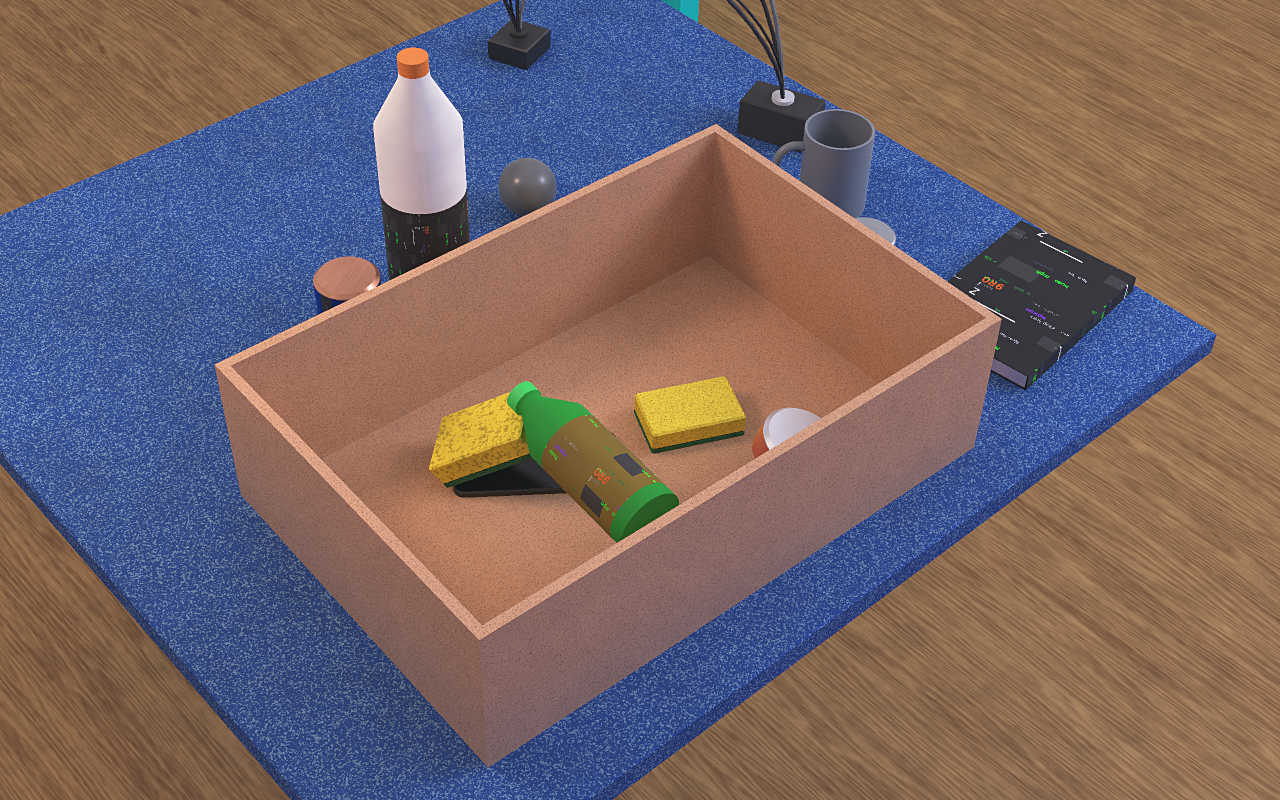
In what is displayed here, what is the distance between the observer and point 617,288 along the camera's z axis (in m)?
1.871

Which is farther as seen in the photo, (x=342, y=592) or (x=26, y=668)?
(x=26, y=668)

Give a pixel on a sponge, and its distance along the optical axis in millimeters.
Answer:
(478, 442), 1640 millimeters

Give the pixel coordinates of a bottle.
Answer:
[590,463]

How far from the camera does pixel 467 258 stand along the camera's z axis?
1686 mm

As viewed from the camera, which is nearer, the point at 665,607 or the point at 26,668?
the point at 665,607

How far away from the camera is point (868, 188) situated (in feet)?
6.719

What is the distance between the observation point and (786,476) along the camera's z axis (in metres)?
1.518

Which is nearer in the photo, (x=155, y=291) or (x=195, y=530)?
(x=195, y=530)

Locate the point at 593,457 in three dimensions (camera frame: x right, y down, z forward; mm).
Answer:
(-41, 51, 1540)

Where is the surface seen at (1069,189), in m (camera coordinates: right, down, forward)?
(0.888, -0.435, 3.609)

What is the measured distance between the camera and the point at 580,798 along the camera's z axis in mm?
1438

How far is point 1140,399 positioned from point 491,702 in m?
0.804

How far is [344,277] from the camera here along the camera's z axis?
1.723m

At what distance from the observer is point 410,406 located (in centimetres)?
175.3

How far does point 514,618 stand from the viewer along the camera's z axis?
1.356m

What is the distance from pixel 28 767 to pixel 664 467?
4.353 feet

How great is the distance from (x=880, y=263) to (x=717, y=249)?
0.264 m

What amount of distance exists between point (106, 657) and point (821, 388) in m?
1.412
